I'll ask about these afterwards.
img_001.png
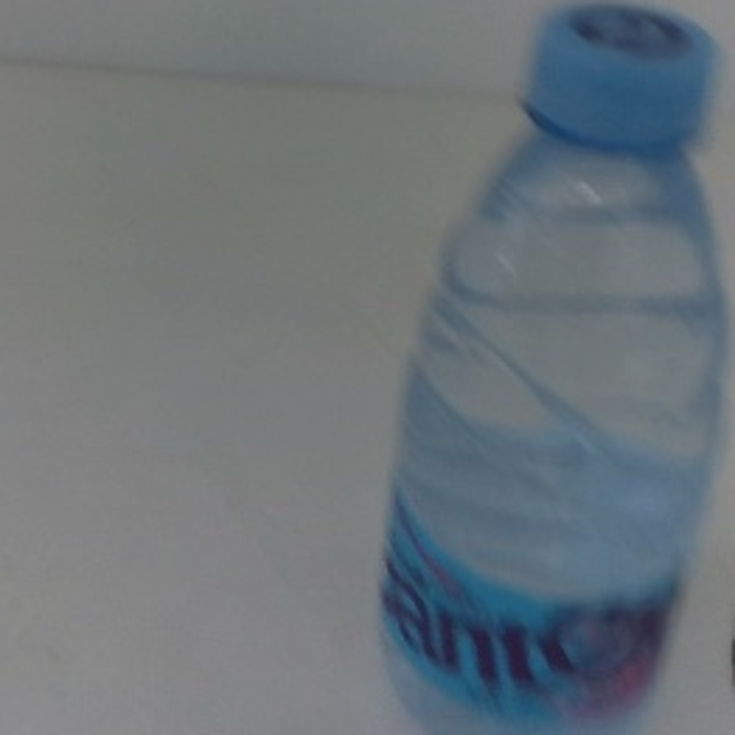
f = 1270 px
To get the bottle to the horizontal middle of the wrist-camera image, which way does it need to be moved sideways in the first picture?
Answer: left
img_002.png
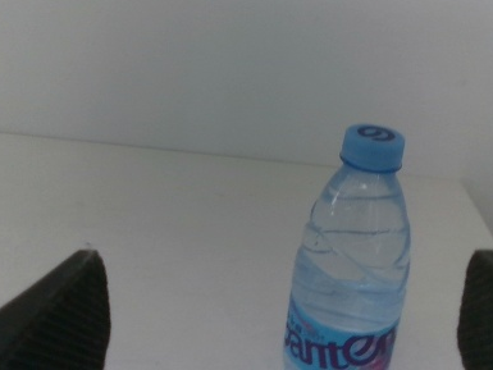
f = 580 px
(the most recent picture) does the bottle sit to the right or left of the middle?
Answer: right
